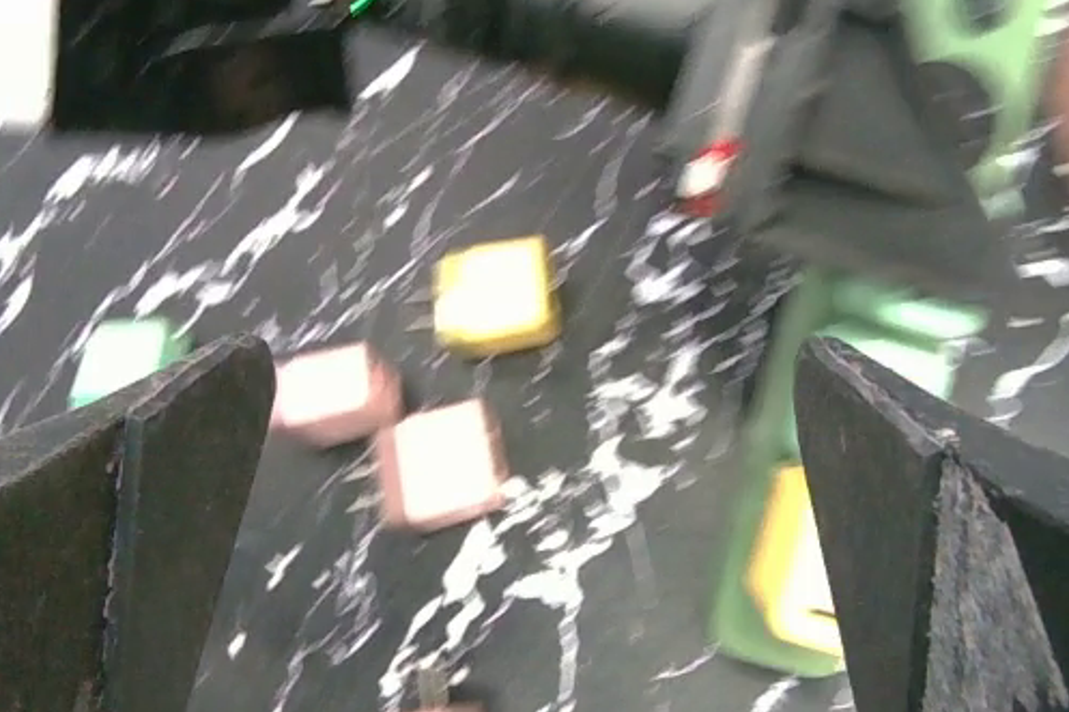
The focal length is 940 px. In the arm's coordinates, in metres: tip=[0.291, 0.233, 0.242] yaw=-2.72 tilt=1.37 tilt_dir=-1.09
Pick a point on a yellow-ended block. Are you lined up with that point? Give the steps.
Yellow-ended block: at (792, 558)
Going straight down, the gripper lands at: (714, 567)
Offset right in the image ~ 0.032 m
Offset up in the image ~ -0.011 m
Image right, in the arm's axes = (cos(yaw), sin(yaw)) = (cos(-2.72), sin(-2.72)) = (-0.912, -0.409)
Image up, in the arm's axes = (-sin(yaw), cos(yaw)) = (0.409, -0.912)
Move = offset right * image right + offset up * image up = 0.032 * (-0.912, -0.409) + (-0.011) * (0.409, -0.912) = (-0.034, -0.003) m
Target = tip + move = (0.291, 0.233) + (-0.034, -0.003) = (0.257, 0.230) m
Distance to move = sqrt((-0.034)**2 + (-0.003)**2) = 0.034 m
Lined up (within 0.02 m)? 0.034 >= 0.02, so no
